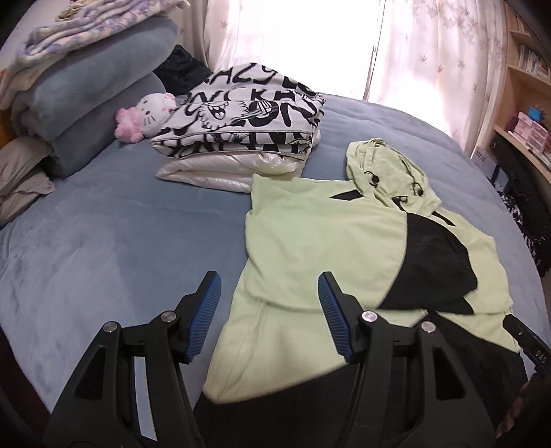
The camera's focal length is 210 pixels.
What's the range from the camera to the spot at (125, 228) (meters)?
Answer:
approximately 0.297 meters
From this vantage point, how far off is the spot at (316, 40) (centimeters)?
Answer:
approximately 96.3 centimeters
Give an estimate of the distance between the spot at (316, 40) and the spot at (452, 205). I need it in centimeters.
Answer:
approximately 122.8 centimeters
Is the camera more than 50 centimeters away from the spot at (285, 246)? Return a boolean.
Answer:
false
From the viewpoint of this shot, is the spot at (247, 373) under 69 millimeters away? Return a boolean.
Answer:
false
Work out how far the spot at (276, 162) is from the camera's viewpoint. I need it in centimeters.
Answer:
approximately 34.8 centimeters
